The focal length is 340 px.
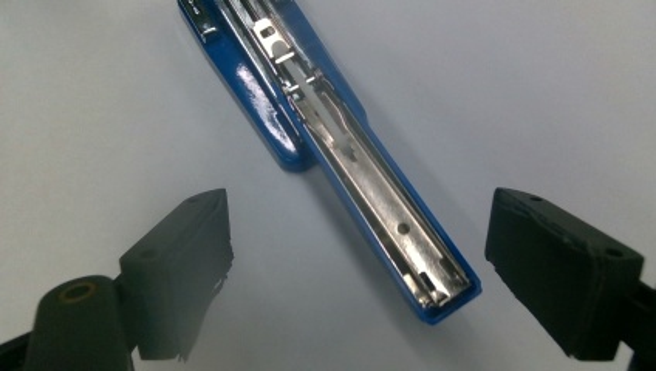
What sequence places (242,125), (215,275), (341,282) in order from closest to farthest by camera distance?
(215,275) < (341,282) < (242,125)

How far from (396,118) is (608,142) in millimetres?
102

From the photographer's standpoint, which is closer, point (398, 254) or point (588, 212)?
point (398, 254)

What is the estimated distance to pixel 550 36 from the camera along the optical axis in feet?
0.591

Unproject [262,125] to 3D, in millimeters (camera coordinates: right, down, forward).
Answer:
(-31, -28, 160)

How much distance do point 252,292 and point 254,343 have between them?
0.021 m

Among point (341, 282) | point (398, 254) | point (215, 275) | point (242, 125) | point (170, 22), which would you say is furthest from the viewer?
point (170, 22)

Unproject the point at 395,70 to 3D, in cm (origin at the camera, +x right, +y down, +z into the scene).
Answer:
(3.6, -6.1, 17.8)

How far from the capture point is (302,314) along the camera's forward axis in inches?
5.66

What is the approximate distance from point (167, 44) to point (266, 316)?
157mm

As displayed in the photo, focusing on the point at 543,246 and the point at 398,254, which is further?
the point at 398,254

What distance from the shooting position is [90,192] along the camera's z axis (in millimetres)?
164

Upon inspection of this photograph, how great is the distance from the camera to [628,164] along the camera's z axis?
158 mm

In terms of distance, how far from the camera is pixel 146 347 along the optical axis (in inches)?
2.68

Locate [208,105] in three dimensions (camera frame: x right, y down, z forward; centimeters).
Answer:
(-6.2, -4.2, 17.6)

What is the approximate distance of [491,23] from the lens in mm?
184

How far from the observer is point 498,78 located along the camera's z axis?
0.174 m

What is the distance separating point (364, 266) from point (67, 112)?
0.573ft

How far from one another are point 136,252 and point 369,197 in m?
0.078

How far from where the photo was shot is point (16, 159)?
17.1cm

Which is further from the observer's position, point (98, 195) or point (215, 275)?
point (98, 195)

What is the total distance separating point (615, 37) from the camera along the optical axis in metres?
0.178

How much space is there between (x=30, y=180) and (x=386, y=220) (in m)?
0.177
